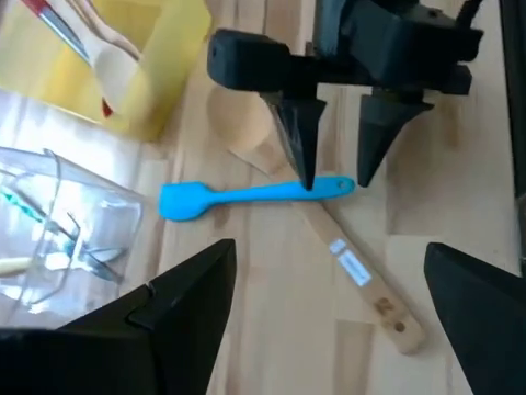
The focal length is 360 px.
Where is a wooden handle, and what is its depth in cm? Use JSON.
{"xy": [398, 322], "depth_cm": 26.4}
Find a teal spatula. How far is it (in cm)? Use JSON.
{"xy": [189, 198], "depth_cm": 35.4}
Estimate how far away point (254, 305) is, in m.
0.312
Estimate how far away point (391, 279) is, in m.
0.282
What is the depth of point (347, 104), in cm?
33.1
